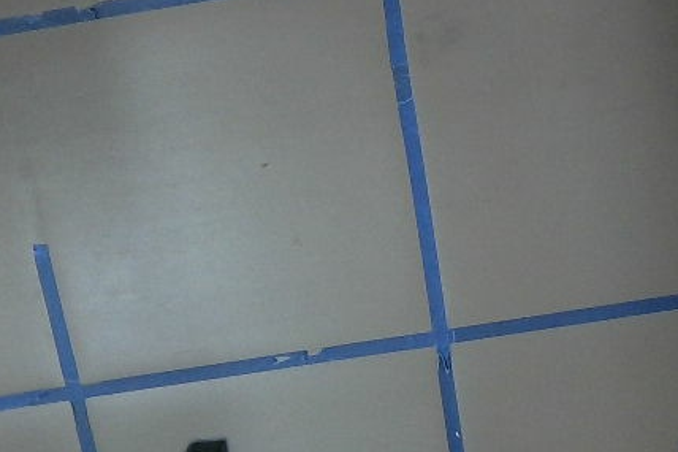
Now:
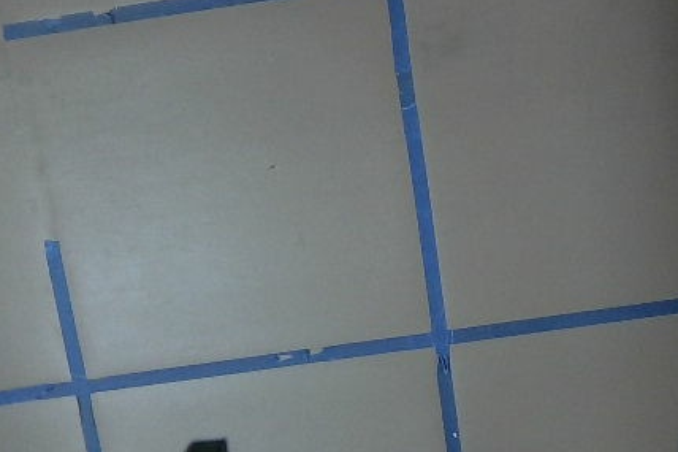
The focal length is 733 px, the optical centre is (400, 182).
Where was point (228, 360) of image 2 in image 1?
[225, 363]
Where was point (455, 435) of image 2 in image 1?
[457, 434]
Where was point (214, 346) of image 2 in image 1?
[210, 349]
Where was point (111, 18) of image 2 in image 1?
[95, 13]
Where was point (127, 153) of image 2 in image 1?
[115, 153]
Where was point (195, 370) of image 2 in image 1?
[191, 373]
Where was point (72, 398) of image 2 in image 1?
[66, 404]
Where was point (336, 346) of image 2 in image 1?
[335, 347]
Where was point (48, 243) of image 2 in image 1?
[36, 246]
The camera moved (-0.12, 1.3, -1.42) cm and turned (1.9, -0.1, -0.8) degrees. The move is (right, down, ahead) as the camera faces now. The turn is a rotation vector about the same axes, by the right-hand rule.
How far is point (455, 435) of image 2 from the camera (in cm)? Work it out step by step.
Match in image 1: (457, 434)
Lens distortion: small
Without the rotation = (457, 434) rotated by (-1.9, 0.1, 0.8) degrees = (455, 462)
Parallax in y = 462 - 435 = 27 px
Pixels from centre = 462 - 182 = 280 px
Depth = (focal length × move down - pixels from centre × move ahead) / parallax = (733 × 1.3 - 280 × (-1.42)) / 27 = (952.9 - (-397.6)) / 27 = 1350.5 / 27 = 50.0 cm
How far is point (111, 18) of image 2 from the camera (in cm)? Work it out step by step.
Match in image 1: (95, 13)
Lens distortion: small
Without the rotation = (95, 13) rotated by (-1.9, 0.1, 0.8) degrees = (101, 34)
Parallax in y = 34 - 18 = 16 px
Pixels from centre = 34 - 182 = -148 px
Depth = (focal length × move down - pixels from centre × move ahead) / parallax = (733 × 1.3 - (-148) × (-1.42)) / 16 = (952.9 - 210.16) / 16 = 742.74 / 16 = 46.4 cm
